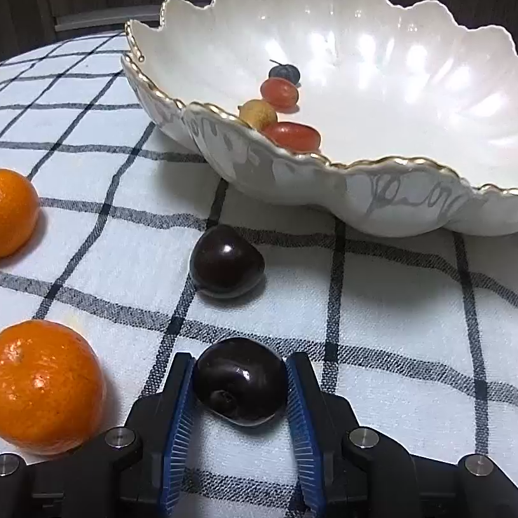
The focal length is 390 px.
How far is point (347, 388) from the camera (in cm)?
12.8
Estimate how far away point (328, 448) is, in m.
0.08
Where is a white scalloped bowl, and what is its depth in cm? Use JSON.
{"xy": [394, 196], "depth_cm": 11.0}
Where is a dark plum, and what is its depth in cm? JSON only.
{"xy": [241, 380], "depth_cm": 10.8}
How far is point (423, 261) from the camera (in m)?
0.16
